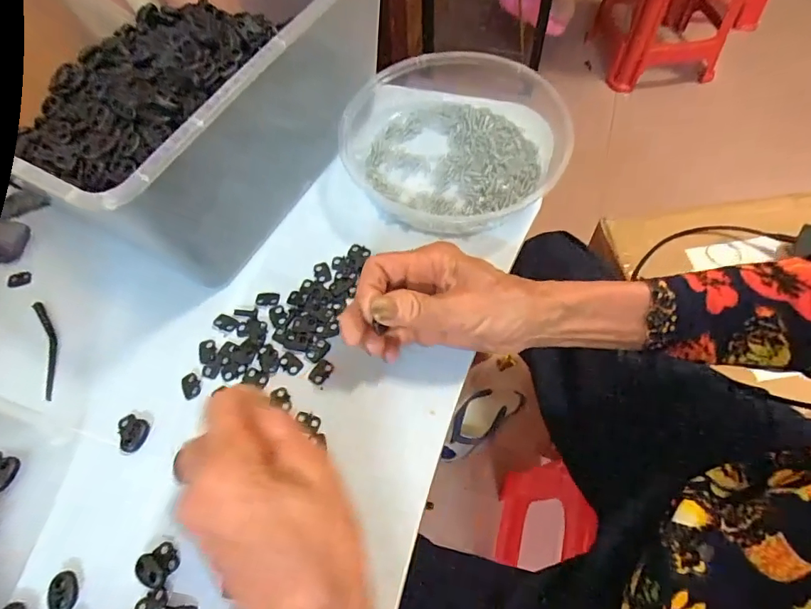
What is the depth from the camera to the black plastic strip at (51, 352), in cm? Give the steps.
Edges: (37, 302), (51, 400)
Actual span across the view ≈ 7.6 cm
Span in the image = √((51 − 37)² + (400 − 302)²) = 99 px
Focal length ≈ 470 px
Depth = focal length × actual span / span in the image = 470 × 7.6 / 99 = 36.1 cm
